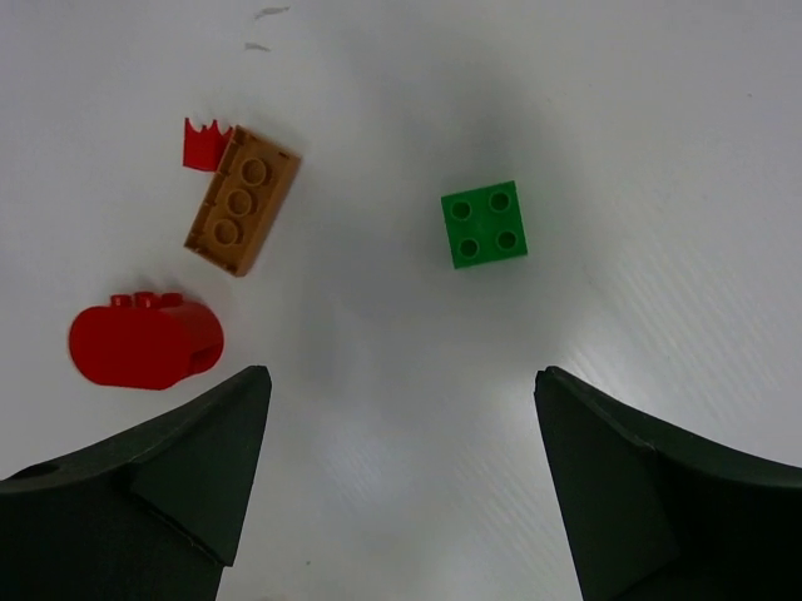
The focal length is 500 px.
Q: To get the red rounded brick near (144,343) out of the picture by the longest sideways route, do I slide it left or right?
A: right
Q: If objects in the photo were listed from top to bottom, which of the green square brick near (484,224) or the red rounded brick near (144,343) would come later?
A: the red rounded brick
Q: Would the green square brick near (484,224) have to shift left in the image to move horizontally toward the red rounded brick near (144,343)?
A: yes
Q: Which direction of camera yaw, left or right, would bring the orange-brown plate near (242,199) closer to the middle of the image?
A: left
